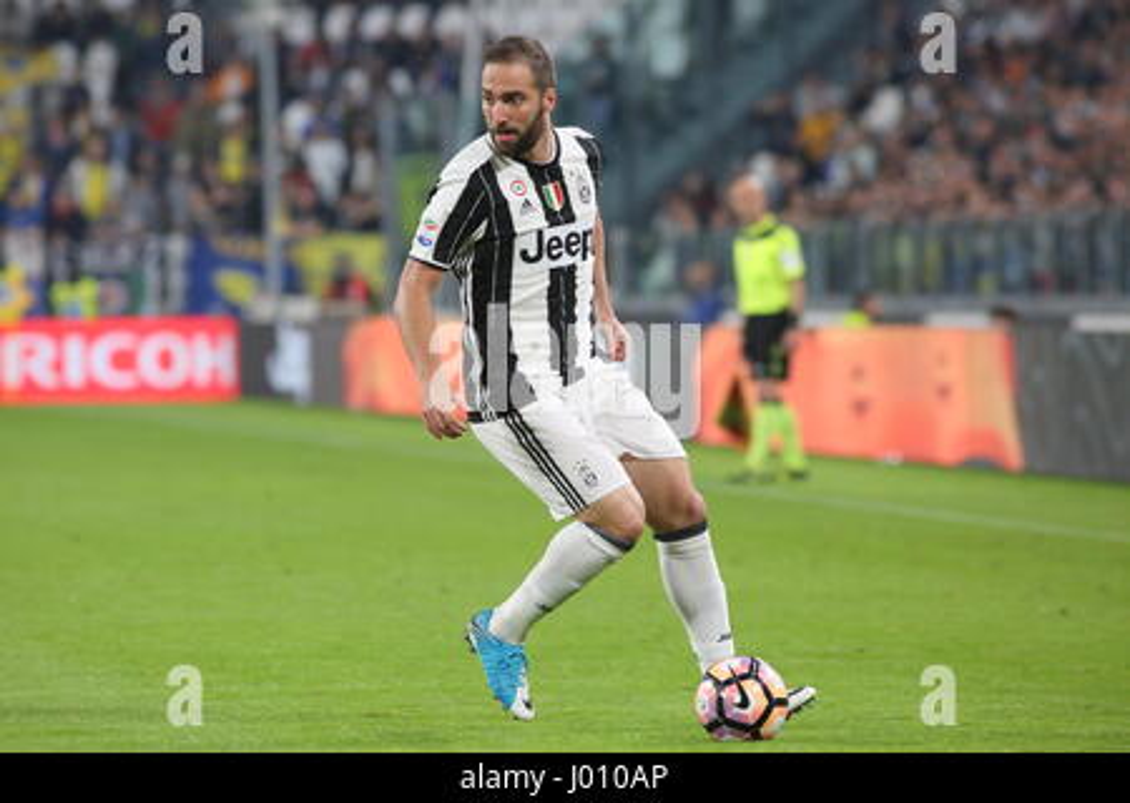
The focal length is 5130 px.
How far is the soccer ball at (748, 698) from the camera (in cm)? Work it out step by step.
Endpoints: (694, 699), (789, 699)
Actual size ≈ 29.7 cm
Apparent size = 789 − 694 = 95 px
Distance = focal length × actual size / apparent size = 5130 × 29.7 / 95 = 1603.8 cm
